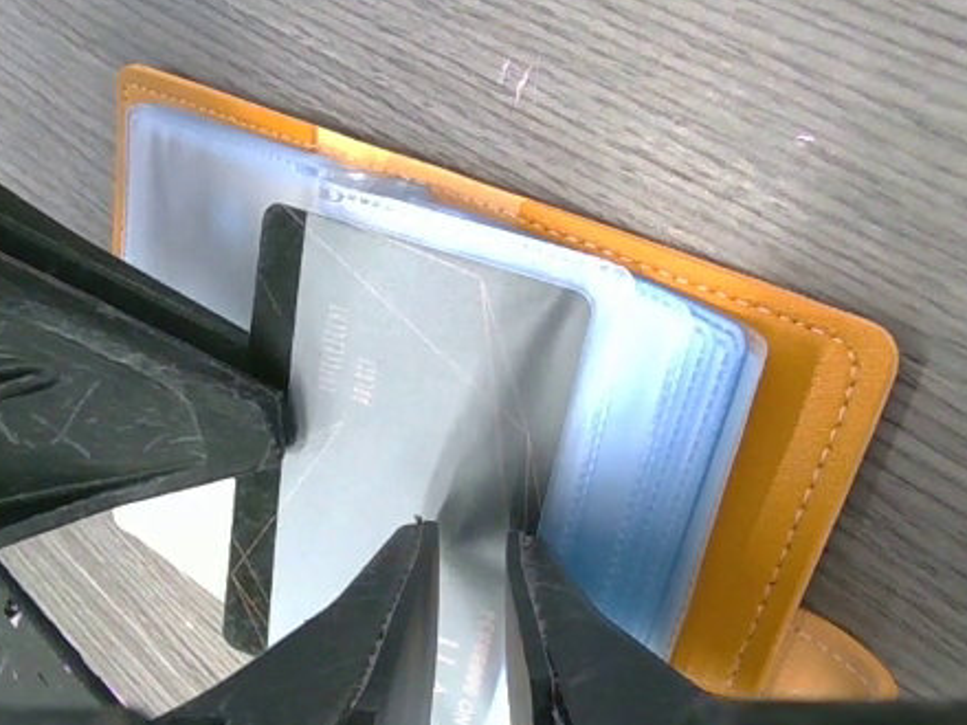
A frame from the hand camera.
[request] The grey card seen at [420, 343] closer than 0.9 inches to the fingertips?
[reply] No.
